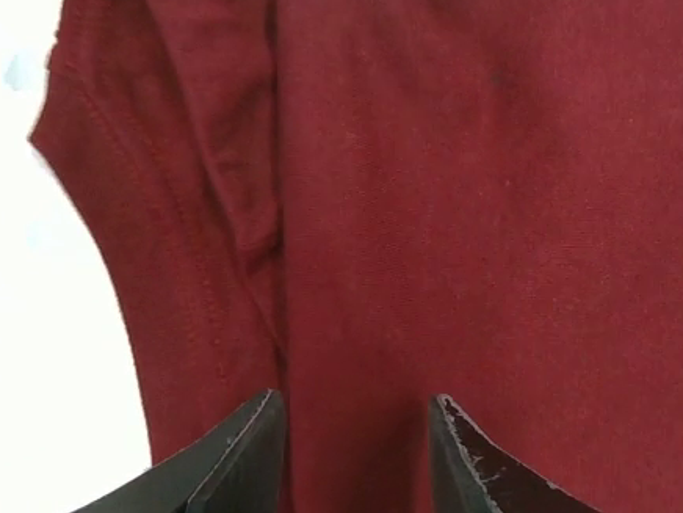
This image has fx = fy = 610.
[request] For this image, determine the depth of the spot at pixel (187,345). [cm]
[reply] 16.9
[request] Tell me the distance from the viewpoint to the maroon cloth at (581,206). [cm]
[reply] 15.4
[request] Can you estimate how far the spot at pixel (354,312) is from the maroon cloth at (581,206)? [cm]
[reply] 6.5
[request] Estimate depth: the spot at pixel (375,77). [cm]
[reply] 16.3
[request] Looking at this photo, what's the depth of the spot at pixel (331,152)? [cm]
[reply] 16.0
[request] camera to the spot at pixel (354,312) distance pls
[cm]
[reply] 16.0
